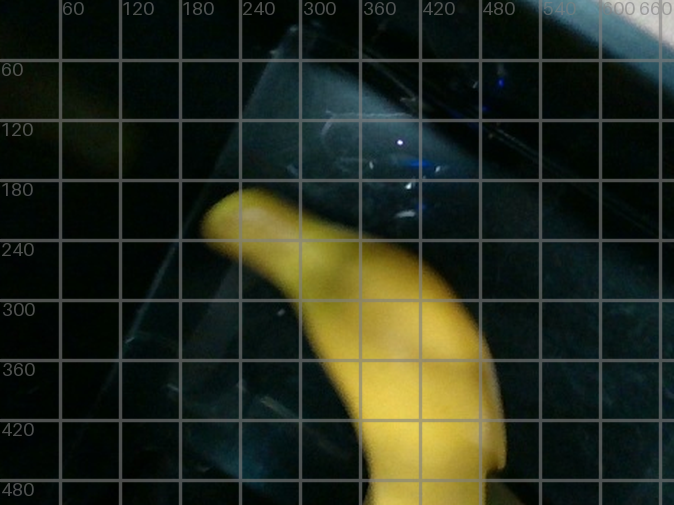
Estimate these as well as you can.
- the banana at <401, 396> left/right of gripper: right
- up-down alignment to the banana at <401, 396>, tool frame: 0.03 meters up
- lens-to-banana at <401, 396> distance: 0.13 meters
